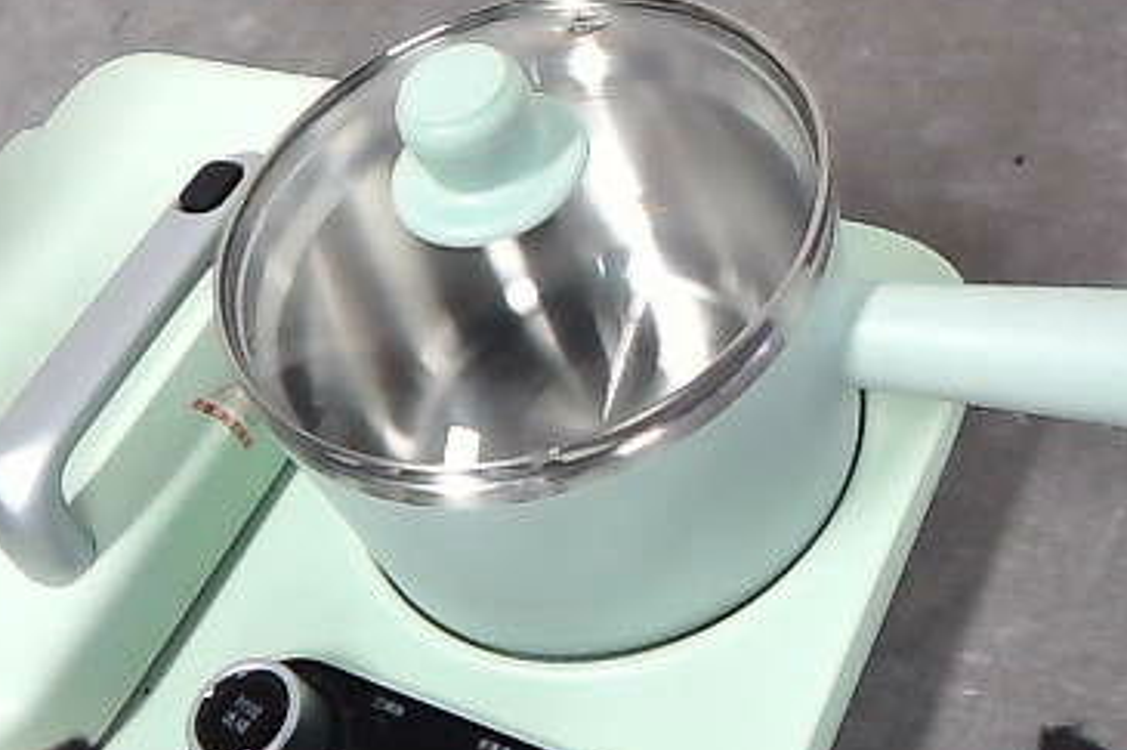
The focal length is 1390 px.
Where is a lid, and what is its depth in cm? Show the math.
Pixel: (532, 242)
Edges: (243, 372), (815, 117)
Size in pixels = √((815 - 243)² + (372 - 117)²) = 626 px
Physical size ≈ 15.1 cm
Depth = focal length · physical size / size in pixels = 1390 · 15.1 / 626 = 33.5 cm
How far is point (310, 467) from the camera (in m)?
0.328
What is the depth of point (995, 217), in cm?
48.5
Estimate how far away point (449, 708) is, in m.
0.373
